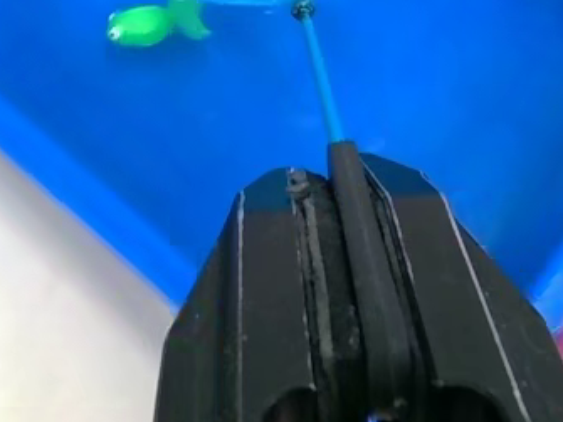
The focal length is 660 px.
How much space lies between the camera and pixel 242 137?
0.23m

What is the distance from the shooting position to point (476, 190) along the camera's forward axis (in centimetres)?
21.6

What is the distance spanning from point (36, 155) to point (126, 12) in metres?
0.09

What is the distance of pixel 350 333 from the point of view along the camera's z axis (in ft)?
0.21

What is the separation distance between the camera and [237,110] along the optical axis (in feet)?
0.76

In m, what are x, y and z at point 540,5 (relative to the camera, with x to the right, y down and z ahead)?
(0.094, -0.074, 0.233)

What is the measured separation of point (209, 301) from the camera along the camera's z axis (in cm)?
6.7

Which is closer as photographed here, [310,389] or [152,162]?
[310,389]

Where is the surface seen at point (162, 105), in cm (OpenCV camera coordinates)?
(-4.3, -3.9, 23.6)

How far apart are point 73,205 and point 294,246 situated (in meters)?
0.12

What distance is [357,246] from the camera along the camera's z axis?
6.9cm

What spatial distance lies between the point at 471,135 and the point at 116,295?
13.2cm

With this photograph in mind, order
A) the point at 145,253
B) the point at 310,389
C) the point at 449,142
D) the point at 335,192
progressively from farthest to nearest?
1. the point at 449,142
2. the point at 145,253
3. the point at 335,192
4. the point at 310,389

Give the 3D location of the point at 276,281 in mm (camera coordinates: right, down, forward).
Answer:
(-1, 7, 65)

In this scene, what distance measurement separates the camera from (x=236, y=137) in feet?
0.75

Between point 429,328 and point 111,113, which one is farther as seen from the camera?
point 111,113

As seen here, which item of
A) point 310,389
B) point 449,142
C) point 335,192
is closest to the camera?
point 310,389

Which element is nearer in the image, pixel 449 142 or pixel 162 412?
pixel 162 412

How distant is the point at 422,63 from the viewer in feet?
0.76

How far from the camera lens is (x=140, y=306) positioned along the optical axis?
0.742ft

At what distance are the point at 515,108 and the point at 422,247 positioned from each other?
0.17m
